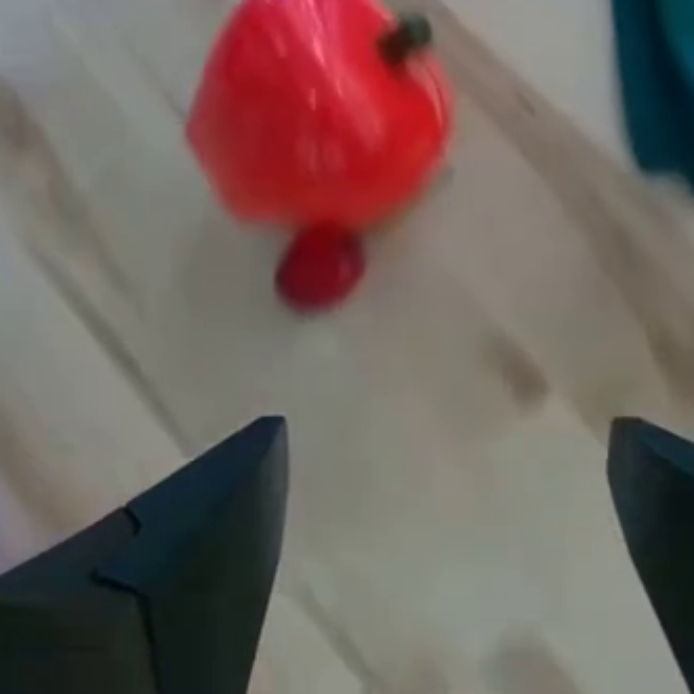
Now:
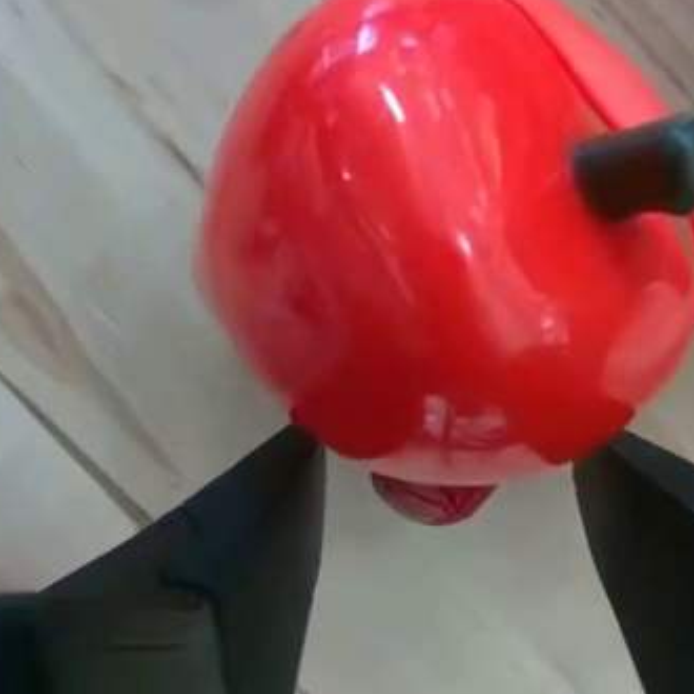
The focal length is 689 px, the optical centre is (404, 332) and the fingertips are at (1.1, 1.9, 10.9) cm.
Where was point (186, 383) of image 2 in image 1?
[161, 241]
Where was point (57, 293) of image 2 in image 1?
[82, 187]
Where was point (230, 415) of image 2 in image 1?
[189, 260]
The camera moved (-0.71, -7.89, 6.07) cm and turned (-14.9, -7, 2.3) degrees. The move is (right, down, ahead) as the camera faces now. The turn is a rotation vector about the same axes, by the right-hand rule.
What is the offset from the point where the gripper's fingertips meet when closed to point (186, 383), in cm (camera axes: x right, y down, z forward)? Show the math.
Match in image 1: (161, 241)
Lens distortion: small
With the camera's turn undone = (161, 241) rotated by (14.9, 7, -2.3) degrees = (232, 63)
Shift in y = 63 − 383 = -320 px
Pixels from centre = 63 − 332 = -269 px
Depth = (focal length × move down − pixels from centre × move ahead) ÷ shift = (689 × (-7.89) − (-269) × 6.07) ÷ (-320) = (-5436.21 − (-1632.83)) ÷ (-320) = -3803.38 ÷ (-320) = 11.9 cm
Right of the camera = (x − centre x) × depth ÷ focal length = (186 − 404) × 11.9 ÷ 689 = -3.8 cm
Down from the camera = (y − centre y) × depth ÷ focal length = (383 − 332) × 11.9 ÷ 689 = 0.9 cm
Offset = (right, down, depth) − fingertips = (-3.8, 0.9, 11.9) − (1.1, 1.9, 10.9) = (-4.9, -1.0, 1.0) cm
Between the fingers? maybe
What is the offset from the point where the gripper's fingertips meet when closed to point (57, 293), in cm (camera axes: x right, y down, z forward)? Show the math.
Match in image 1: (82, 187)
Lens distortion: small
With the camera's turn undone = (82, 187) rotated by (14.9, 7, -2.3) degrees = (147, 10)
Shift in y = 10 − 293 = -283 px
Pixels from centre = 10 − 332 = -322 px
Depth = (focal length × move down − pixels from centre × move ahead) ÷ shift = (689 × (-7.89) − (-322) × 6.07) ÷ (-283) = (-5436.21 − (-1954.54)) ÷ (-283) = -3481.67 ÷ (-283) = 12.3 cm
Right of the camera = (x − centre x) × depth ÷ focal length = (57 − 404) × 12.3 ÷ 689 = -6.2 cm
Down from the camera = (y − centre y) × depth ÷ focal length = (293 − 332) × 12.3 ÷ 689 = -0.7 cm
Offset = (right, down, depth) − fingertips = (-6.2, -0.7, 12.3) − (1.1, 1.9, 10.9) = (-7.3, -2.6, 1.4) cm
Between the fingers? no
